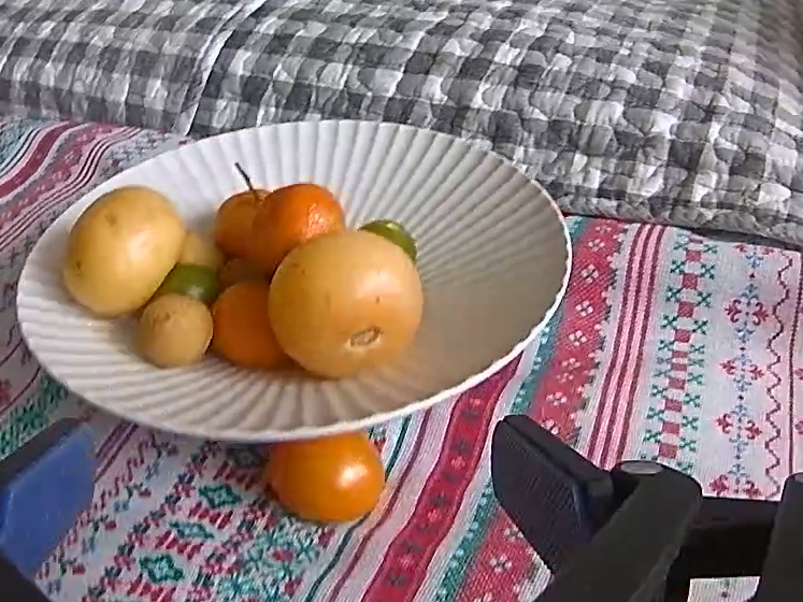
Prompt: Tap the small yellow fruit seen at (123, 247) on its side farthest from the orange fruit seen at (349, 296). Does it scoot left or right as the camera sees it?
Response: right

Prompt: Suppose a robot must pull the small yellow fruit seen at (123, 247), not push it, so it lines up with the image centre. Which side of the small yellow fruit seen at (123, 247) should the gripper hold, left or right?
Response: right

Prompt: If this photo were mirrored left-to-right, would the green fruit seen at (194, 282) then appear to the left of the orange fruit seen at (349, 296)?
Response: no

